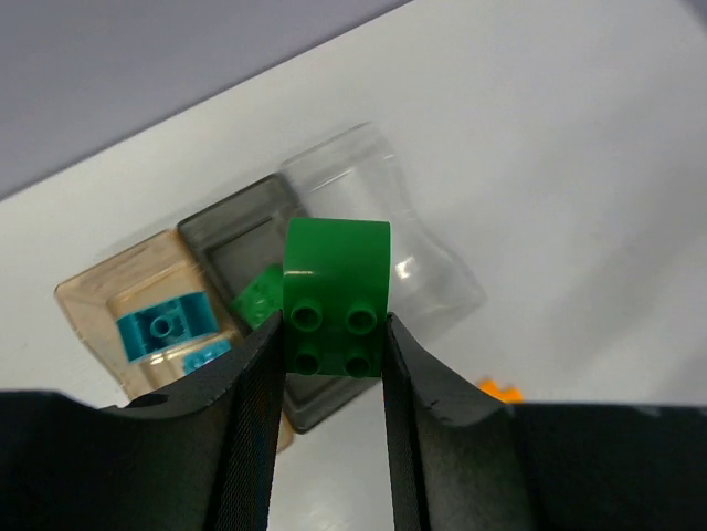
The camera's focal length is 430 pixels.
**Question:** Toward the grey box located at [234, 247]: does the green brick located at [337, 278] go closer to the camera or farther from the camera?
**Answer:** farther

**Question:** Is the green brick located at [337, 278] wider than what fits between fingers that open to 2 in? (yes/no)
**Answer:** no

